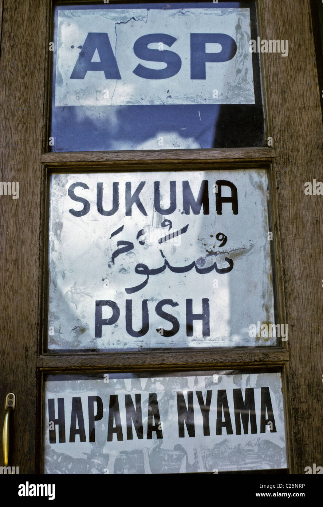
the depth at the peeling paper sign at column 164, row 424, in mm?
Looks like 958 millimeters.
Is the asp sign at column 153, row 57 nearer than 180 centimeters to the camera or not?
yep
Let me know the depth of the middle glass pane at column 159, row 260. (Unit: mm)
That's 1007 millimeters.
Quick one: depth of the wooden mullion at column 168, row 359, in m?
Maybe 0.964 meters.
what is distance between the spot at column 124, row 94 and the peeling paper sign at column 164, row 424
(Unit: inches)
Roughly 25.2 inches in a straight line.
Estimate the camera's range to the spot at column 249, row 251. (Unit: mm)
Depth: 1012 millimeters.
